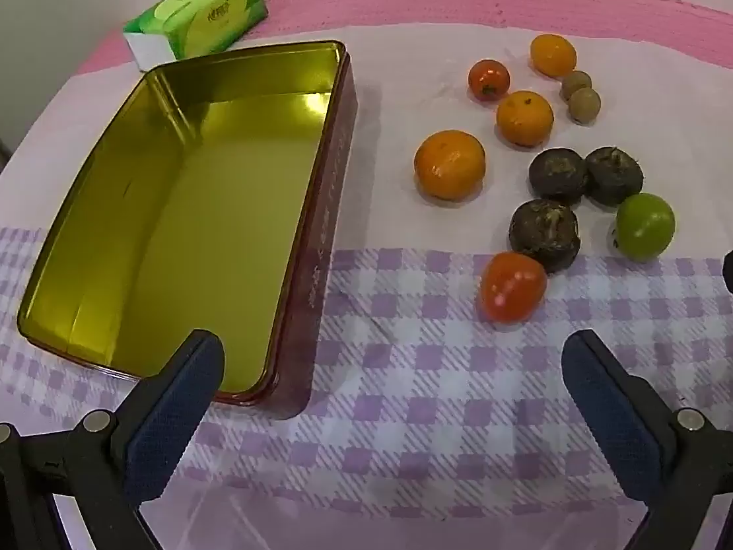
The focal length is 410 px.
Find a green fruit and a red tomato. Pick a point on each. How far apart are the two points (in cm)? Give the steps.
Green fruit: at (646, 224), depth ~ 18.4 cm
Red tomato: at (514, 280), depth ~ 17.8 cm
Gap across the image ~ 8.2 cm
Depth gap = 18.4 - 17.8 = 0.6 cm
Total distance = sqrt(gap across the image**2 + depth gap**2) = sqrt(8.2**2 + 0.6**2) = 8.2 cm
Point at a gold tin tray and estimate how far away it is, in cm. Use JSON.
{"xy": [198, 215], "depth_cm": 24.5}
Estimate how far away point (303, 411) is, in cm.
17.3
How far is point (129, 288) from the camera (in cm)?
21.6
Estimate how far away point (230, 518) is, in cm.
14.0
